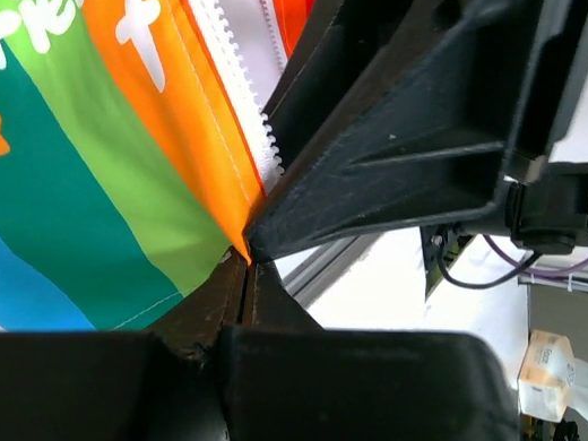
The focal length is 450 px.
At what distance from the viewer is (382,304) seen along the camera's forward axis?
0.420m

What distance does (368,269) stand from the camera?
1.290 feet

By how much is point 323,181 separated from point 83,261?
12.7 cm

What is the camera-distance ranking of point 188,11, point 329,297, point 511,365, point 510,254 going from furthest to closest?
point 511,365
point 510,254
point 329,297
point 188,11

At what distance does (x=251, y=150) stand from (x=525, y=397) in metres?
0.956

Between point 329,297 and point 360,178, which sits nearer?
point 360,178

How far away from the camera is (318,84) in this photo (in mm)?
140

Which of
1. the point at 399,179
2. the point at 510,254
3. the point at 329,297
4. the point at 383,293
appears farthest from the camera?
the point at 510,254

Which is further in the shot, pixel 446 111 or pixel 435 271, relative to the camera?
pixel 435 271

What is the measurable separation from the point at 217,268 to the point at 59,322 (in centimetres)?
11.2

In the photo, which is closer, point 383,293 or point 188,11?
point 188,11

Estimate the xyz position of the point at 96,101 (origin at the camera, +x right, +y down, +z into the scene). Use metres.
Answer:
(-0.081, -0.049, 0.176)

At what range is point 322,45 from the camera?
134mm

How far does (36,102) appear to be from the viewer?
0.164m

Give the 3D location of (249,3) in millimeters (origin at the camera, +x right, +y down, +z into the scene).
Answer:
(-27, -132, 265)

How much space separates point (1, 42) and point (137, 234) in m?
0.097

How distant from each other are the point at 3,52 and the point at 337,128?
0.421 ft

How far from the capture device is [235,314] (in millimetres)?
90

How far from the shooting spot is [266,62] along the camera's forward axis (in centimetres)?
28.1

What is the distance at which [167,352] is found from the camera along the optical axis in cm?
4.0

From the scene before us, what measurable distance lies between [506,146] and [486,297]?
613 millimetres

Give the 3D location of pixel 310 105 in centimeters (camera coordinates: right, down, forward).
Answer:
(0.5, -3.7, 14.3)

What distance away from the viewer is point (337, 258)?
1.190 ft
